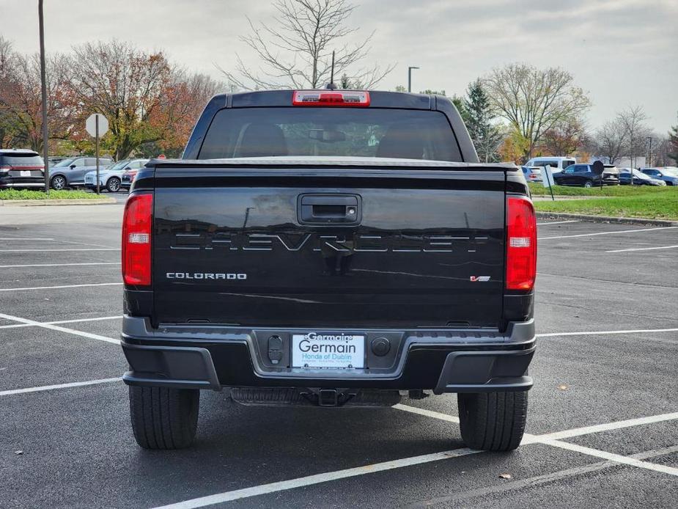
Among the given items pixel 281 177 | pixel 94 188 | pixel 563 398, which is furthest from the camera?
pixel 94 188

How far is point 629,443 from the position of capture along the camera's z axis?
4504 mm

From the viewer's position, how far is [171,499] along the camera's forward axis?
3.68 meters

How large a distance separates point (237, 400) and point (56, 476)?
94 centimetres

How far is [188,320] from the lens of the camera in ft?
12.1

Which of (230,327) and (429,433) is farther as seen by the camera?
(429,433)

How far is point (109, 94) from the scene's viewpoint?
2095 inches

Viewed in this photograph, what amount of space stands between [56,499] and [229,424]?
140 cm

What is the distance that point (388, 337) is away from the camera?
12.0ft

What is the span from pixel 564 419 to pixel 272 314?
228 centimetres

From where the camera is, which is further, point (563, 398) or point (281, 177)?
point (563, 398)

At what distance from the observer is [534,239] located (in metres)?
3.67

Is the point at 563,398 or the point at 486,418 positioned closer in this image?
the point at 486,418

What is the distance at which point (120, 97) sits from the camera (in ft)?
175

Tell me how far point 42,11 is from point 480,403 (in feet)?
94.8

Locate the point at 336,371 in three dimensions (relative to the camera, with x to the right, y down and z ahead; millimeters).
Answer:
(-13, 526, 3670)

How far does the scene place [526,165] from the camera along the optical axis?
188 feet

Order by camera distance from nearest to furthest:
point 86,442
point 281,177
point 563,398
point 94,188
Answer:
point 281,177, point 86,442, point 563,398, point 94,188

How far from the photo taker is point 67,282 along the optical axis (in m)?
10.9

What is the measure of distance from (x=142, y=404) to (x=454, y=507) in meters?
1.65

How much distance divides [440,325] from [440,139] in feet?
6.11

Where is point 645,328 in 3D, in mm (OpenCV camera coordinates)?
(3039, 738, 8094)

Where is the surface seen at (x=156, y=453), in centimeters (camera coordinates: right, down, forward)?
(-97, 105, 432)
